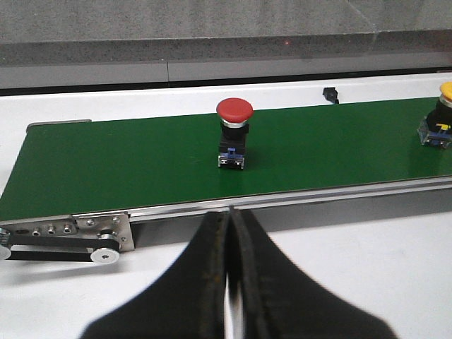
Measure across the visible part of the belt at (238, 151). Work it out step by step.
Real size ~ 48.2 cm
Edge pixels: (11, 174), (415, 134)
Size in pixels = sqrt((415 - 11)**2 + (174 - 134)**2) = 406 px
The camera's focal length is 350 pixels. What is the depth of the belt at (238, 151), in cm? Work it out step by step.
Depth = focal length * real size / size in pixels = 350 * 48.2 / 406 = 41.6 cm
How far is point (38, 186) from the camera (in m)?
0.368
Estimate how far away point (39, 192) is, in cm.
36.2
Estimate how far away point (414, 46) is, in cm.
64.5
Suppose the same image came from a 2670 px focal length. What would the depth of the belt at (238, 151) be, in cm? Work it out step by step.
Depth = focal length * real size / size in pixels = 2670 * 48.2 / 406 = 317.0 cm
